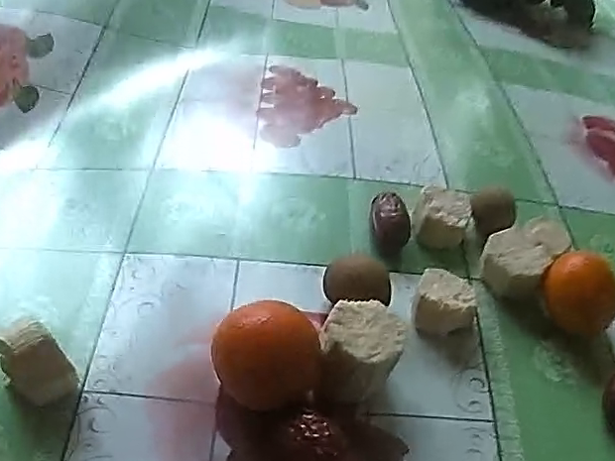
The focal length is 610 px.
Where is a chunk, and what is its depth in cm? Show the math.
Position in the image: (365, 337)
Edges: (363, 300), (363, 399)
Size in pixels = 399 − 300 = 99 px
True size ≈ 3.2 cm
Distance from the camera = focal length × true size / size in pixels = 610 × 3.2 / 99 = 19.7 cm
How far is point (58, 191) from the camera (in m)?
0.277
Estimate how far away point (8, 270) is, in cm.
24.4
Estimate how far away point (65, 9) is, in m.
0.362
